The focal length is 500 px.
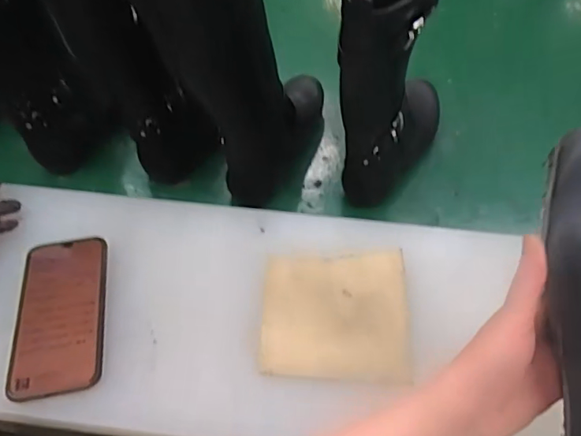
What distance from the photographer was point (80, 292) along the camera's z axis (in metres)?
0.493

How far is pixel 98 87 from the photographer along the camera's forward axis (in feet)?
1.940

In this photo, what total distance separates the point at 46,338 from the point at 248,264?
0.633 feet

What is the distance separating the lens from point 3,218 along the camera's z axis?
0.559 meters

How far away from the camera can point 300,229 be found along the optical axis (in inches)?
21.17

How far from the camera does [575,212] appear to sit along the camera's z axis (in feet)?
0.923

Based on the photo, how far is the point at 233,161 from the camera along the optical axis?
1.877 feet

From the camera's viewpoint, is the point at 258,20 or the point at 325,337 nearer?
the point at 325,337

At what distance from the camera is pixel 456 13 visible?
2.869ft

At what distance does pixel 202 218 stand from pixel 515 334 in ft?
1.246

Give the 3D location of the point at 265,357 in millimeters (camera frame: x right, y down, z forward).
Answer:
(-22, 127, 451)

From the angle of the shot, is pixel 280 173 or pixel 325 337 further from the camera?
pixel 280 173

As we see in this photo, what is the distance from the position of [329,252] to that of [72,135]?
359mm

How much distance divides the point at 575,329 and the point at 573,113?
1.813 ft

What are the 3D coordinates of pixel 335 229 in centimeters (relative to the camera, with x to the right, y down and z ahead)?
(5.0, 1.3, 53.7)

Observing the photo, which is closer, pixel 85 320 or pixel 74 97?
pixel 85 320

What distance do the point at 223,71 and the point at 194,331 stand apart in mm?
250

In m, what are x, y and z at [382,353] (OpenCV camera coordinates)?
(0.084, 0.122, 0.439)

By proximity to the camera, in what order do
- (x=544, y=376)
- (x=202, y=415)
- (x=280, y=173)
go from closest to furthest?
(x=544, y=376), (x=202, y=415), (x=280, y=173)

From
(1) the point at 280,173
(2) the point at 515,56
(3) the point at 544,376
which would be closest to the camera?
(3) the point at 544,376

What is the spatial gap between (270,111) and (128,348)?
288mm

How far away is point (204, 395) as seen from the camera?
0.439 m

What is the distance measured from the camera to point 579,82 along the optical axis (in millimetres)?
758
